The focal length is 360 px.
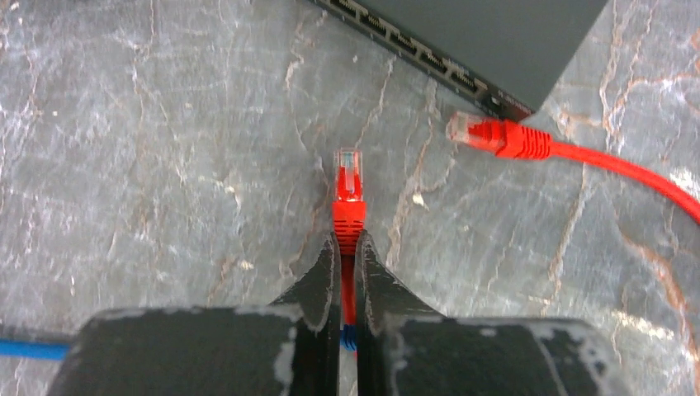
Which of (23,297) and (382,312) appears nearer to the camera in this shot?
(382,312)

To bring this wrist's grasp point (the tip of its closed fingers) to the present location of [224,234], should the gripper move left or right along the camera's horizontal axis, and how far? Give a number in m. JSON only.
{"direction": "left", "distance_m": 0.054}

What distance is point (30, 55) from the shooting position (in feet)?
0.51

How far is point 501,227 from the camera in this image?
154 mm

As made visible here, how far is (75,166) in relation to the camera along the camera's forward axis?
0.503 ft

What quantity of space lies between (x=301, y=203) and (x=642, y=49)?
6.56 inches

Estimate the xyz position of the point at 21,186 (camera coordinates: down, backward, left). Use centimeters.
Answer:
(-0.6, -15.3, 14.4)

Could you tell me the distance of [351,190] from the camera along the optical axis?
0.469ft

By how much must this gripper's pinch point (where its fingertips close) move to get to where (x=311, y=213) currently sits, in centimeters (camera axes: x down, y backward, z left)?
(-1.2, -0.4, 1.7)

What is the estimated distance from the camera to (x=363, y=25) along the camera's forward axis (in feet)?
0.49

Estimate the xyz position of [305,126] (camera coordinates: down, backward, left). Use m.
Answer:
(-0.032, -0.155, 0.022)

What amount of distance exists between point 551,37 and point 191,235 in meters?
0.16

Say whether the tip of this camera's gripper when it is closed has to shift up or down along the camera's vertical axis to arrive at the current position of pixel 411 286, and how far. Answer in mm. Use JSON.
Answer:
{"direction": "down", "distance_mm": 19}

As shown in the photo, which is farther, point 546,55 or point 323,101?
point 323,101

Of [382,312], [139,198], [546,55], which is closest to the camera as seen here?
[382,312]

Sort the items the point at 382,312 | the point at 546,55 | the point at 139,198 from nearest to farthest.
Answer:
the point at 382,312 < the point at 546,55 < the point at 139,198

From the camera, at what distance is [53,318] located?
150 millimetres

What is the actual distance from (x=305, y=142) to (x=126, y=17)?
0.10m

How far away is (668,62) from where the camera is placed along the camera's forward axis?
15.8 cm

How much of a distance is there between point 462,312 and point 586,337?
0.13 meters

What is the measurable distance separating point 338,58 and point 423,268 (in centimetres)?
9.9

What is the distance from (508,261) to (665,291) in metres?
0.07

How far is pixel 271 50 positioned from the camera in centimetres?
15.6

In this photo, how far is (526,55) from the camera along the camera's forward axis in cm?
13.2

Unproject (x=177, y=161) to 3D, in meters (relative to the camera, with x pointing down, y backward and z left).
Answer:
(-0.017, -0.154, 0.077)

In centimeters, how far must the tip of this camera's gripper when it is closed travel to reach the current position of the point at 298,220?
2.5
